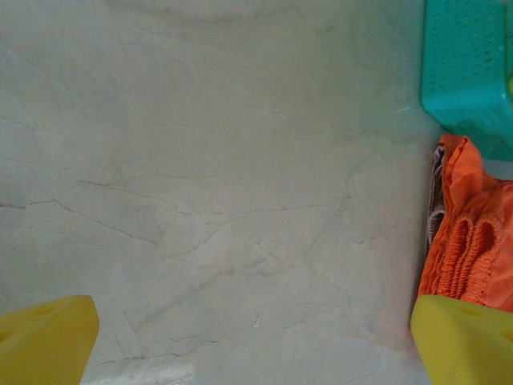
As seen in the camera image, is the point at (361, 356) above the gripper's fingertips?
no
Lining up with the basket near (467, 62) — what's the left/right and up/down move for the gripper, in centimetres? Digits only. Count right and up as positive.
+26.7, +4.9
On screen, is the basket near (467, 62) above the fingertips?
yes
